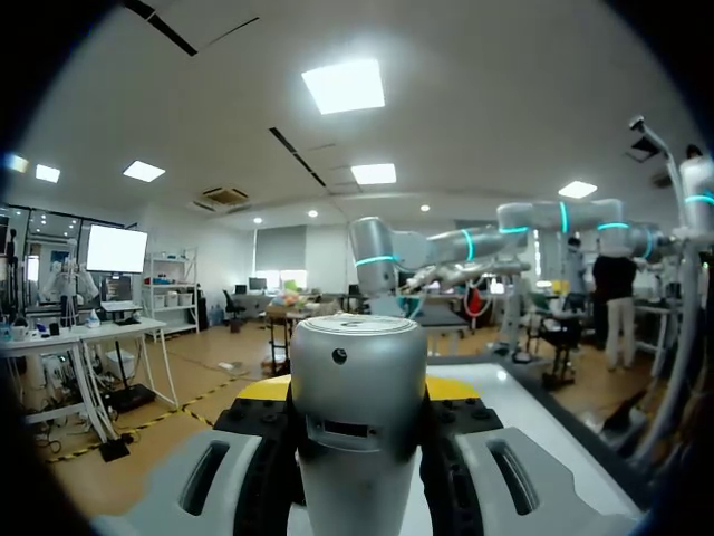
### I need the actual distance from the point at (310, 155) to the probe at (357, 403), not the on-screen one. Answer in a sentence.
The vector from the point at (310, 155) to the probe at (357, 403) has a length of 10 feet.

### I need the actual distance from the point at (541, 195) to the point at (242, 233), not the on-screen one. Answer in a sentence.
The vector from the point at (541, 195) to the point at (242, 233) has a length of 23 feet.

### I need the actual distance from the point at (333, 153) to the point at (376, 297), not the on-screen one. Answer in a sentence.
The vector from the point at (333, 153) to the point at (376, 297) has a length of 9 feet.

